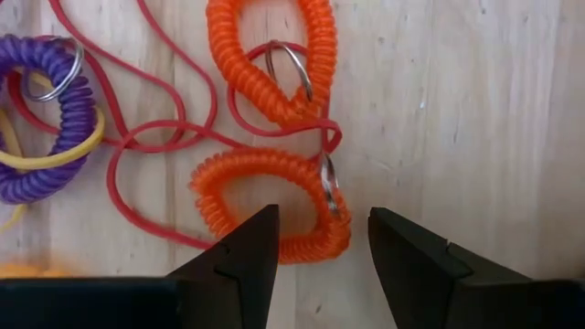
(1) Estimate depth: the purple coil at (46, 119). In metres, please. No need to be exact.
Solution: Approximately 0.10 m
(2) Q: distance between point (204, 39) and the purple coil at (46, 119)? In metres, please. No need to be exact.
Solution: Approximately 0.06 m
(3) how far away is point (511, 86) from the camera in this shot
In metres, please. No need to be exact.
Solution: Approximately 0.10 m
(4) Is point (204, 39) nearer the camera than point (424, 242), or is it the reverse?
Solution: Point (424, 242)
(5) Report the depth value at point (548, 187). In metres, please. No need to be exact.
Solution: Approximately 0.11 m
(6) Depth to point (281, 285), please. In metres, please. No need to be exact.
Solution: Approximately 0.11 m
